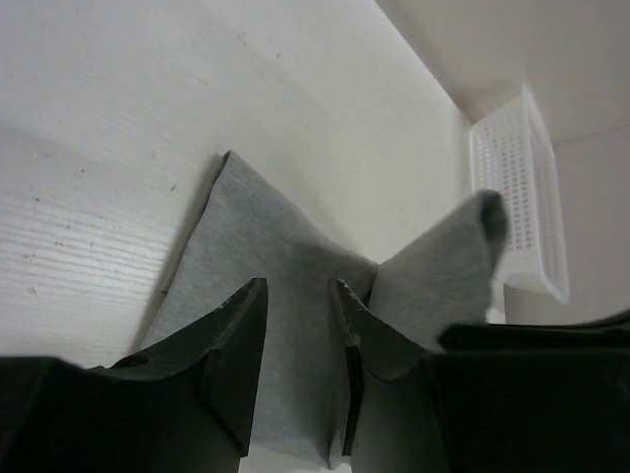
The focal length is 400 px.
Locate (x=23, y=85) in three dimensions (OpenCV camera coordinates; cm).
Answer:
(-14.9, -7.8, 20.1)

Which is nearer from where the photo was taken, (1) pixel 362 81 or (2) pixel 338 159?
(2) pixel 338 159

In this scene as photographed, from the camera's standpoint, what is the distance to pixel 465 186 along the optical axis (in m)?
0.685

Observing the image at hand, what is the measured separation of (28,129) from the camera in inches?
7.86

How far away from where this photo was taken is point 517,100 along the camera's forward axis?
68.1cm

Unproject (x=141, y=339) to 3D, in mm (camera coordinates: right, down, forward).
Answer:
(-100, 60, 226)

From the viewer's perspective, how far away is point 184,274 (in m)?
0.239

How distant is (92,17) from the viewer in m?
0.234

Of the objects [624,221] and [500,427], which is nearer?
[500,427]

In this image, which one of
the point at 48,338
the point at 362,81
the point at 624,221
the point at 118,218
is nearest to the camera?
the point at 48,338

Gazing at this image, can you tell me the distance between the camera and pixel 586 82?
2.233 feet

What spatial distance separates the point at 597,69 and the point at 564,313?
43.1 centimetres

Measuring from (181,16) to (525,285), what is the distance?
26.73 inches

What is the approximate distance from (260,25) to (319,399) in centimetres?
32.0

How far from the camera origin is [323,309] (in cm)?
33.1

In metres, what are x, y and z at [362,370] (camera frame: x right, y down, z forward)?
(0.009, 0.024, 0.072)

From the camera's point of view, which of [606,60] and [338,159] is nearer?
[338,159]

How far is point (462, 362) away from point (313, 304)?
0.966 ft

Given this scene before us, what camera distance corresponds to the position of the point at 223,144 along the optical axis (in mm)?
295

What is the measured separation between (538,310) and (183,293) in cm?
76.7

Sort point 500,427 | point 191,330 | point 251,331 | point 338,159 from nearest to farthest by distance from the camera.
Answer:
point 500,427, point 191,330, point 251,331, point 338,159

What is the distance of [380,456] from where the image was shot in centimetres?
6.6
